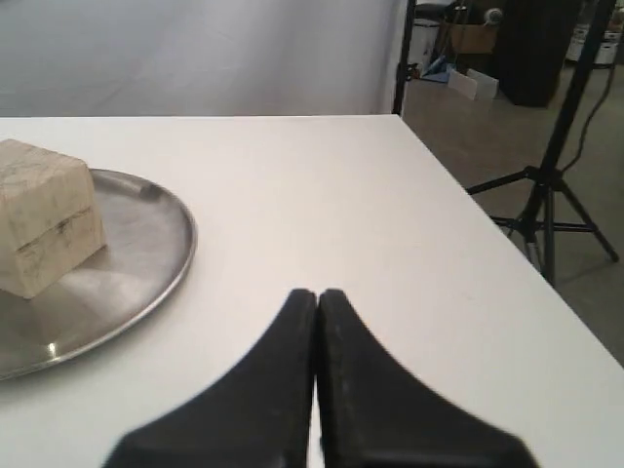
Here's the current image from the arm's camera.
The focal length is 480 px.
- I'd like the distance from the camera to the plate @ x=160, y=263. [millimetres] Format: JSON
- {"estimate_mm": 393}
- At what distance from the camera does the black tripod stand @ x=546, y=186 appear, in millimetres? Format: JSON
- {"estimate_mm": 1280}
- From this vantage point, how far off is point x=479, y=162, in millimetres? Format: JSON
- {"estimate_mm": 2318}
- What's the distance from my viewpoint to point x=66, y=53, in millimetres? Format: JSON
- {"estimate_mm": 1015}
